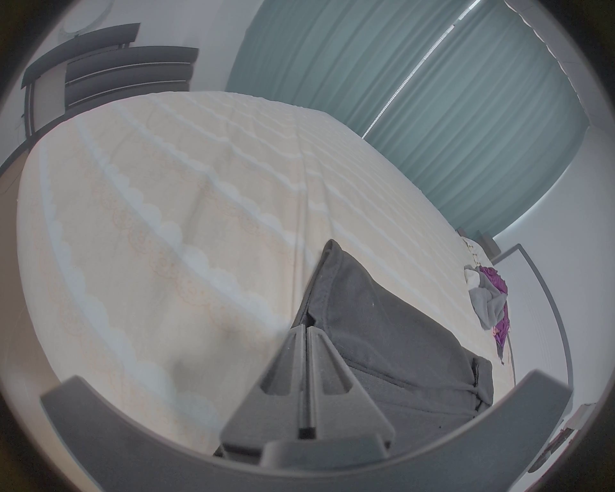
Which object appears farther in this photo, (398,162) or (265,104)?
(398,162)

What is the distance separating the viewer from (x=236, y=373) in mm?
81

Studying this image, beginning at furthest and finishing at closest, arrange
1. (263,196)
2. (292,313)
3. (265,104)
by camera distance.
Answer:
(265,104) → (263,196) → (292,313)

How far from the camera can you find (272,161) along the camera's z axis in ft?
0.737

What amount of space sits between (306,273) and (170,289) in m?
0.108

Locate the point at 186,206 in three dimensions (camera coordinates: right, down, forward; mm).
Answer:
(-104, -35, 122)

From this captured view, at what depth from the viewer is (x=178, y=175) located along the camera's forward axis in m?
0.134

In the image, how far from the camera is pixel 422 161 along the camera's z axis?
1.157 m

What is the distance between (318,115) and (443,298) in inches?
40.38

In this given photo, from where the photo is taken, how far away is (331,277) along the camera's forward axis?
0.134 metres

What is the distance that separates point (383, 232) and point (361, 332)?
20.4 cm

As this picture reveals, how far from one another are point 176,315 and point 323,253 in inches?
5.15

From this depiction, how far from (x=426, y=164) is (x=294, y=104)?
1.309 metres

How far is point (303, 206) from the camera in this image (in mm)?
194

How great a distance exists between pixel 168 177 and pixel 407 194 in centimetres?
77.8

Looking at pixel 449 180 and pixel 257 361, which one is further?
pixel 449 180

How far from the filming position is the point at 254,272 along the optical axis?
0.125 meters

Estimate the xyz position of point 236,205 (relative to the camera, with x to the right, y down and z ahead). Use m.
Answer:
(-0.068, -0.040, 0.152)

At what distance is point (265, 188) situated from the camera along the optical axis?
184 mm

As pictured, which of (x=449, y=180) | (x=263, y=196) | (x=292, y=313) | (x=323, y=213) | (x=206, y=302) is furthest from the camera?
(x=449, y=180)

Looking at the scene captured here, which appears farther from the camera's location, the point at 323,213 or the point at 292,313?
the point at 323,213

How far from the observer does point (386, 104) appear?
0.998 metres

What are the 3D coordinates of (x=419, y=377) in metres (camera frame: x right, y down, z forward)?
(0.121, 0.141, 0.127)
